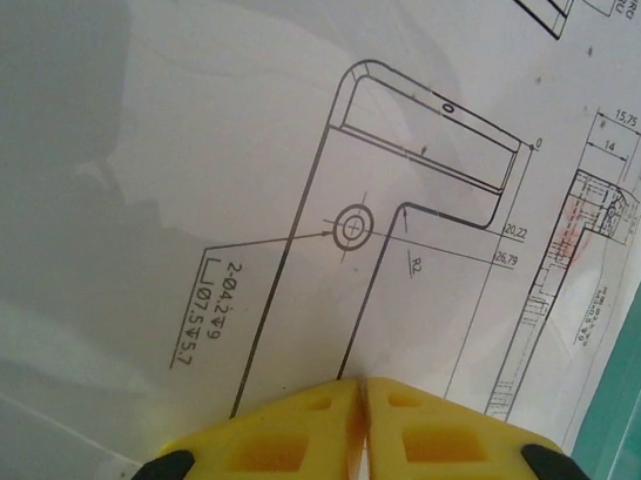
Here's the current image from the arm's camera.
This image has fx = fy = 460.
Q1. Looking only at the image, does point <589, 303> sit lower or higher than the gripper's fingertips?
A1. higher

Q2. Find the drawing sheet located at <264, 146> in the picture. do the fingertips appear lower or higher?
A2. lower

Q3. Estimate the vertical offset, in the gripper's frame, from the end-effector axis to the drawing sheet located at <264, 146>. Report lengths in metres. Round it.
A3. up 0.05

